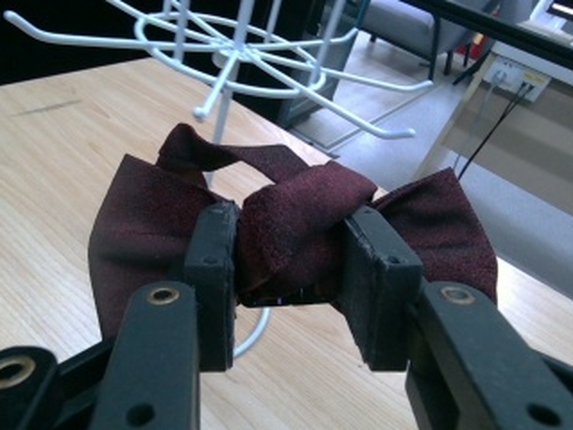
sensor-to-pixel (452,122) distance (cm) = 143
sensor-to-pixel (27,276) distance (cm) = 29
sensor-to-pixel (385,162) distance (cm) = 194
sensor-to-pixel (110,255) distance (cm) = 9
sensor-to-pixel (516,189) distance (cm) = 215
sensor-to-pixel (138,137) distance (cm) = 46
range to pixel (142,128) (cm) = 48
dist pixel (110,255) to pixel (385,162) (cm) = 194
